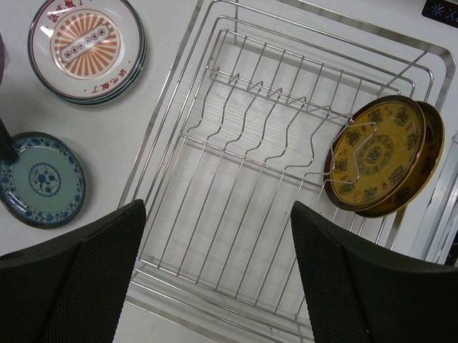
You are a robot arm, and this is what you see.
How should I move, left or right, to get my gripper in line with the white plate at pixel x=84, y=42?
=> left
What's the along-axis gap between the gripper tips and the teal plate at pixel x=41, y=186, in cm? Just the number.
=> 18.1
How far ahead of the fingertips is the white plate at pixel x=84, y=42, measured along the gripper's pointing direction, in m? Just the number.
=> 0.350
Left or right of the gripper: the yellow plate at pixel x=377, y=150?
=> right
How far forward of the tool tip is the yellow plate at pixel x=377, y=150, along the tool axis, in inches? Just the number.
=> 6.3
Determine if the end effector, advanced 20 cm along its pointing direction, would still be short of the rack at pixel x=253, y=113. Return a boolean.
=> True
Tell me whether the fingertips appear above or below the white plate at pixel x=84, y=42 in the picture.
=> Below
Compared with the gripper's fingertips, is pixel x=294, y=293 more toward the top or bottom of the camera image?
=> Bottom
